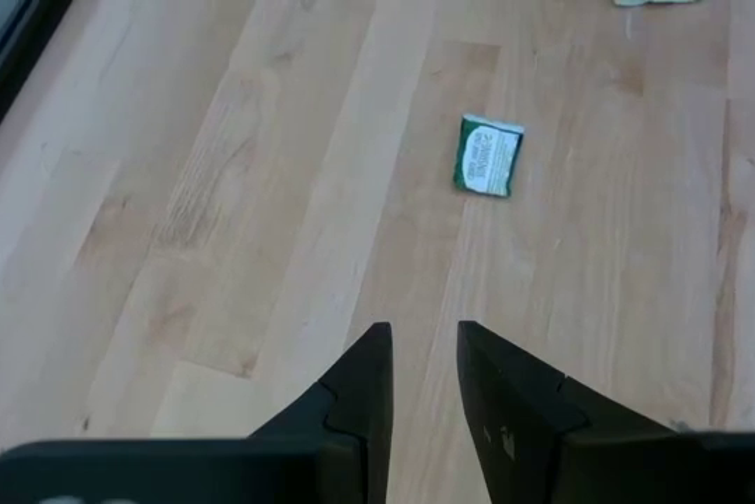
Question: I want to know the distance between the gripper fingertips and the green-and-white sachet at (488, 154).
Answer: 7.7 inches

